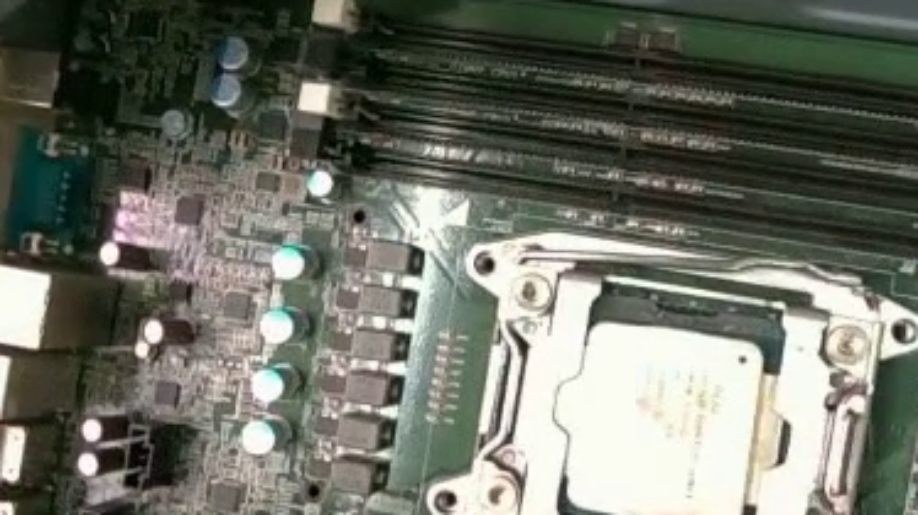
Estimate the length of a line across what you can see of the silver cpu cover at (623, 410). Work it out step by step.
True size ≈ 8.2 cm
Edges: (487, 388), (863, 450)
Size in the image = √((863 − 487)² + (450 − 388)²) = 381 px
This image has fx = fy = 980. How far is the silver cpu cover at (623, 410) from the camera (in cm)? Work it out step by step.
Depth = focal length × true size / size in the image = 980 × 8.2 / 381 = 21.1 cm
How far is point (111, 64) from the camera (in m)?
0.24
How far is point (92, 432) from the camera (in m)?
0.23
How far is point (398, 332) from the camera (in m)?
0.22
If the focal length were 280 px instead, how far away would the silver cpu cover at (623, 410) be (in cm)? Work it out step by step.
Depth = focal length × true size / size in the image = 280 × 8.2 / 381 = 6.0 cm
